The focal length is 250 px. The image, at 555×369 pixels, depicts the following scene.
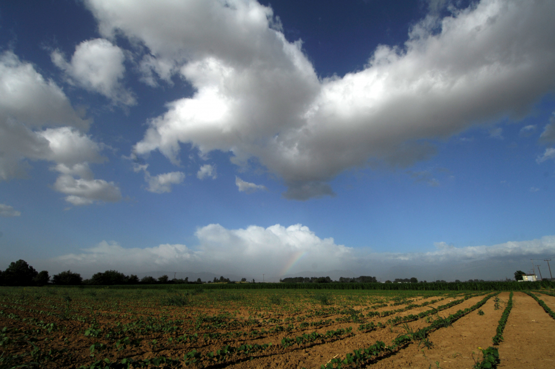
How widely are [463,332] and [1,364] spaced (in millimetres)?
16254

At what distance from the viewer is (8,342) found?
8539 mm

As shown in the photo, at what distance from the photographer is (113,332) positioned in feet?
35.6

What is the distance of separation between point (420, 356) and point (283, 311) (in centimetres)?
1498

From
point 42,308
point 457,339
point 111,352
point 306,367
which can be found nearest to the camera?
point 306,367

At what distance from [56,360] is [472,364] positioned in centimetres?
1215

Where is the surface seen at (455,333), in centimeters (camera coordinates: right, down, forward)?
(820, 686, 1156)

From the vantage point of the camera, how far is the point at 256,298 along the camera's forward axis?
119 ft

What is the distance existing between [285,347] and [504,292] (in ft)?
215

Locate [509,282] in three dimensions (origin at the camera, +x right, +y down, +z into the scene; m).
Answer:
(58.53, 24.86, 63.44)

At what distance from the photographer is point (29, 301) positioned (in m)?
26.1

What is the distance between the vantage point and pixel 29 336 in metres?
9.85

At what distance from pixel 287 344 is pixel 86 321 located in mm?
12297

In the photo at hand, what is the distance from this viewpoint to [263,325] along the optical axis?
14.0 meters

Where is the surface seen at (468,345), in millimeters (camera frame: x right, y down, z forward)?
(7301, 6125, 9570)

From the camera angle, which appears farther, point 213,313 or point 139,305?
point 139,305

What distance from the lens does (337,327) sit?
1302cm

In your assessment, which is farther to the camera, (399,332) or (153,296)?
(153,296)

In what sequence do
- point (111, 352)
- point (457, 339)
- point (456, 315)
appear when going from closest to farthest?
point (111, 352) < point (457, 339) < point (456, 315)

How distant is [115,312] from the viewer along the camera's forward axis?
1920cm

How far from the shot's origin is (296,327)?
42.2ft

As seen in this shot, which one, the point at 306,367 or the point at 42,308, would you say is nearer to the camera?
the point at 306,367

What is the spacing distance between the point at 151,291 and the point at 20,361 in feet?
158
